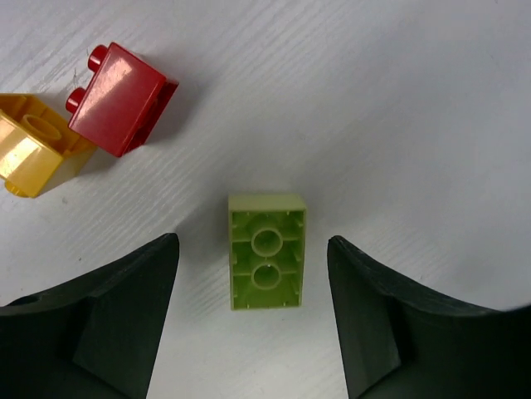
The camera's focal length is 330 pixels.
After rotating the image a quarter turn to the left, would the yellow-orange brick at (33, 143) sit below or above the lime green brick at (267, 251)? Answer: Below.
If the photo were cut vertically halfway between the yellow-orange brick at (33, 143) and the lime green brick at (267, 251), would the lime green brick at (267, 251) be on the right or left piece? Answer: Right.
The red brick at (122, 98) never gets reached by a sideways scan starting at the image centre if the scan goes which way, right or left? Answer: Right.
